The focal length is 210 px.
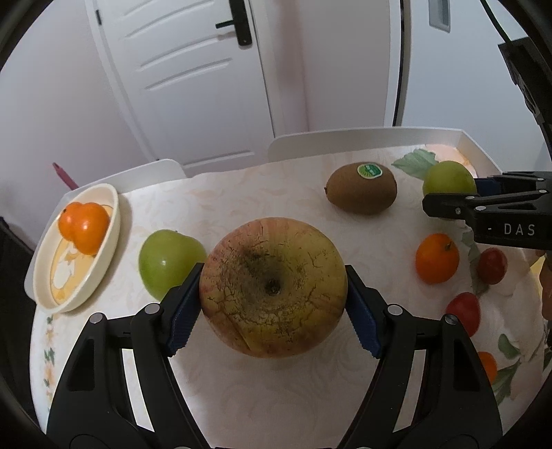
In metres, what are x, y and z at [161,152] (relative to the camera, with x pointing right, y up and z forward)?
(-0.700, 0.364, 1.146)

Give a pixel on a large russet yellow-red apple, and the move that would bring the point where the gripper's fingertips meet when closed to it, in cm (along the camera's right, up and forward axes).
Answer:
[276, 311], offset (0.1, -0.4, -5.4)

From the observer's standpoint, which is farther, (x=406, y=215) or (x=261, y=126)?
(x=261, y=126)

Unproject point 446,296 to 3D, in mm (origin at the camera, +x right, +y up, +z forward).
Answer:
(133, -66, 114)

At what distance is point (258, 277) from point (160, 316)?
0.044 metres

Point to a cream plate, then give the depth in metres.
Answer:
(115, 213), 0.181 metres

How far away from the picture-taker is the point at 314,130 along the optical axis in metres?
0.952

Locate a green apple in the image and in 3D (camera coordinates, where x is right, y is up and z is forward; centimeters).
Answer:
[165,262], at (-7.0, -3.3, 12.1)

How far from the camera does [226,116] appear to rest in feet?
3.368

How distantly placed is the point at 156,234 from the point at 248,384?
0.120 metres

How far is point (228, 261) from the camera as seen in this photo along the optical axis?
8.5 centimetres

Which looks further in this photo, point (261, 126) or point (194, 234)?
point (261, 126)

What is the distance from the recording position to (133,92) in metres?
0.817

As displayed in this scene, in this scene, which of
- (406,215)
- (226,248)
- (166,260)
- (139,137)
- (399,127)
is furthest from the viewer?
(139,137)

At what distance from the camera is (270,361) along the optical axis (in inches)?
4.44

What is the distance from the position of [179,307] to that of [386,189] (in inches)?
6.42

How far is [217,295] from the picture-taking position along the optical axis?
0.259ft

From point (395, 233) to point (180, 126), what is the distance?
46.73 inches

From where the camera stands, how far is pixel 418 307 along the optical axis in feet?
0.382

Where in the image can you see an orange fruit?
[82,225]

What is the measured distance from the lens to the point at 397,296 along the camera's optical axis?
126 mm
